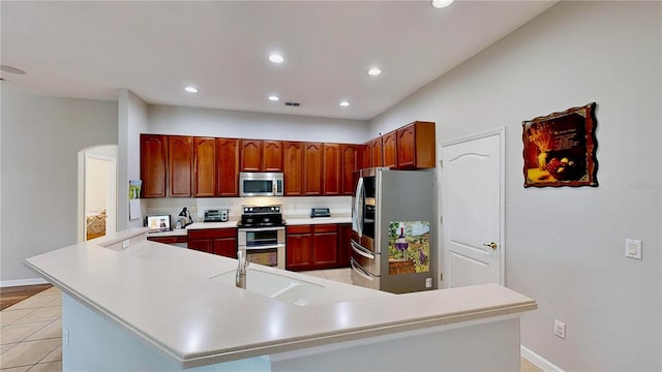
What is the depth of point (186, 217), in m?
4.56
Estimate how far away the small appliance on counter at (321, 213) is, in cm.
525.8
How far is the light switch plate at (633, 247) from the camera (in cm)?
166.6
